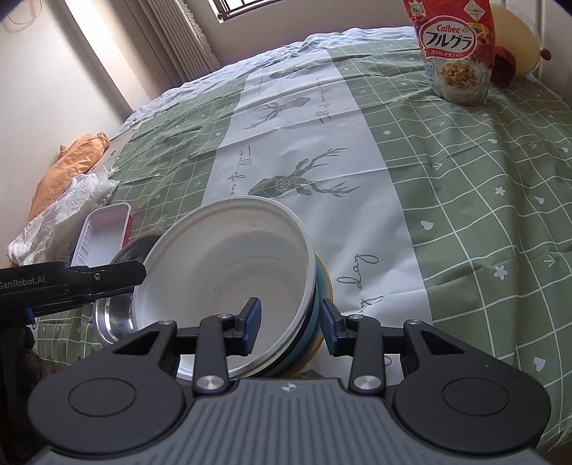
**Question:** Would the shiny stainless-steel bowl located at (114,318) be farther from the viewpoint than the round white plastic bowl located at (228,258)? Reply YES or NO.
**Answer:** YES.

